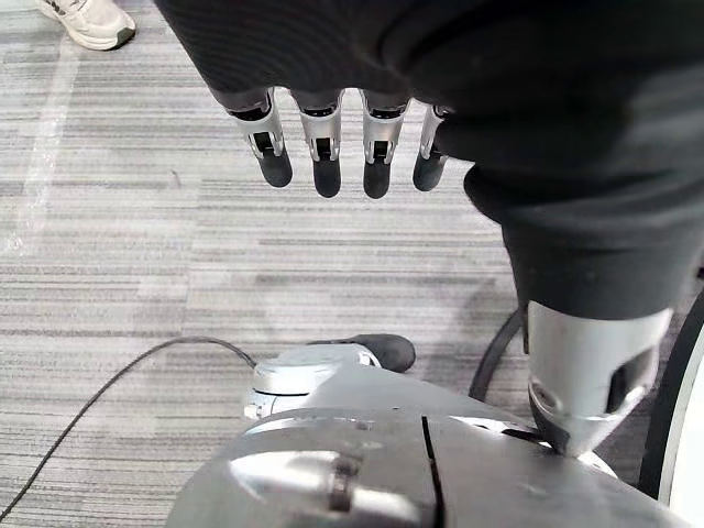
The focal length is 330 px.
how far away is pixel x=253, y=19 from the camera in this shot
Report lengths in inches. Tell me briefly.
Along the camera's viewing axis, pixel x=253, y=19 is 2.6 inches out.

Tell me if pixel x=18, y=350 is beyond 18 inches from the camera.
yes

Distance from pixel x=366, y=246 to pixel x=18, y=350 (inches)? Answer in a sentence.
In the real scene, pixel x=18, y=350 and pixel x=366, y=246 are separated by 25.0 inches, point to point.

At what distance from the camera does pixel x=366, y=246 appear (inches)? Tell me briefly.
By my estimate, pixel x=366, y=246 is 23.6 inches from the camera.

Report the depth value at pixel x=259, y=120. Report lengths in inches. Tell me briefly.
From the lens, pixel x=259, y=120 is about 5.1 inches away.

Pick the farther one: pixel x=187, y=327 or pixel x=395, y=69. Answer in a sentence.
As for pixel x=187, y=327 and pixel x=395, y=69, the farther away is pixel x=187, y=327.

